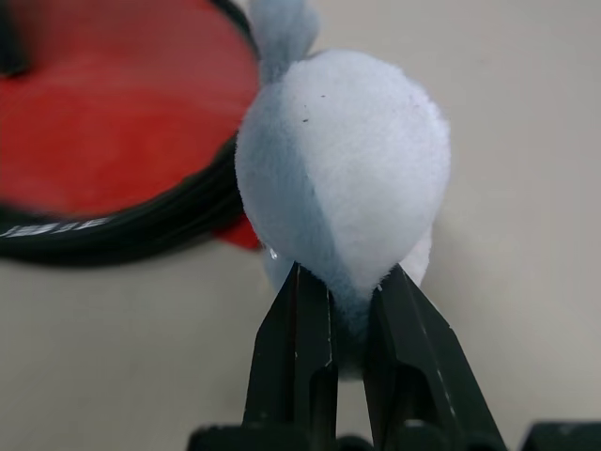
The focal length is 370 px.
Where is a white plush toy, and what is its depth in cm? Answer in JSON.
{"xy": [343, 154], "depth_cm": 7.1}
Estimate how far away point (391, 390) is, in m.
0.06
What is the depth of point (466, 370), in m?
0.06
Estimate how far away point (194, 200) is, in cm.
13.7
